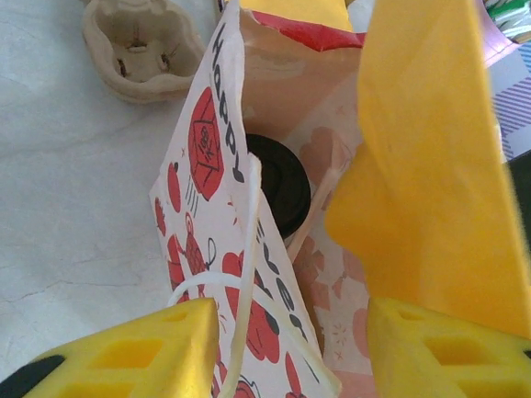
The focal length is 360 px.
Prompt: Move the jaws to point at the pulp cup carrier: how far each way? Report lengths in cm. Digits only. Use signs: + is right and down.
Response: (-16.3, -4.3)

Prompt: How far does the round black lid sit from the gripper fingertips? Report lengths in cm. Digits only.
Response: 18.0

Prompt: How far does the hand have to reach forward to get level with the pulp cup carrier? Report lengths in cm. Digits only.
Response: 32.5

